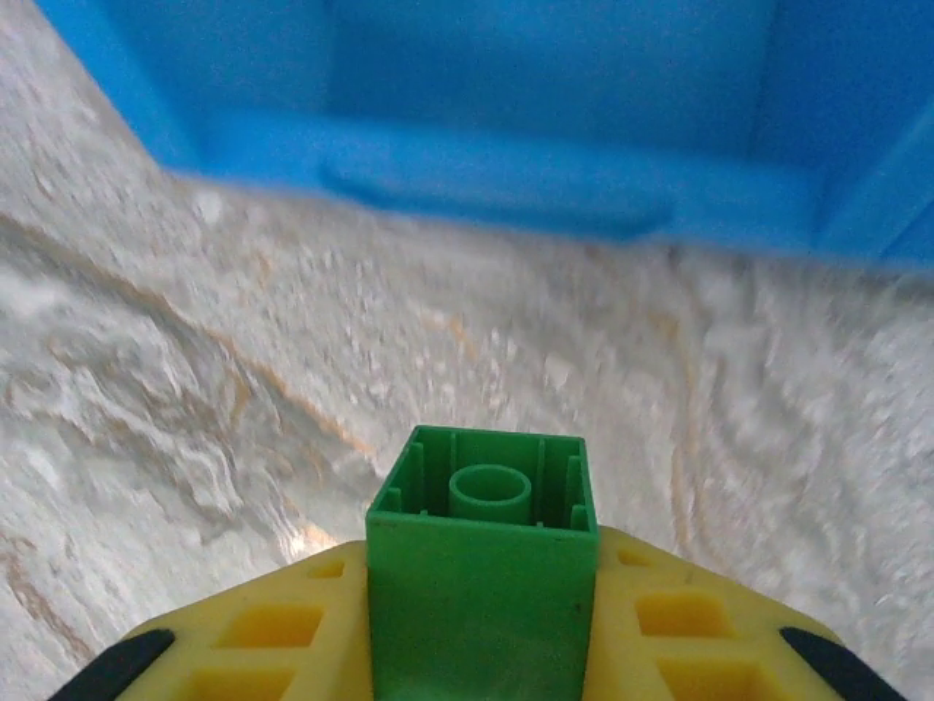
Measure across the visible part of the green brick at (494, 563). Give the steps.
Real size ≈ 3.1 cm
Edges: (368, 563), (596, 563)
Apparent size = 596 − 368 = 228 px
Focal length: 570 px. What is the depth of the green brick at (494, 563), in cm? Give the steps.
Distance from the camera = focal length × real size ÷ apparent size = 570 × 3.1 ÷ 228 = 7.8 cm
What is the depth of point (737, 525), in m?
0.17
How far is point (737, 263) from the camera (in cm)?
16.3
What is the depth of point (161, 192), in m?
0.19
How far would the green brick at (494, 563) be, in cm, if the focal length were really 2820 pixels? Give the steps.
Distance from the camera = focal length × real size ÷ apparent size = 2820 × 3.1 ÷ 228 = 38.3 cm
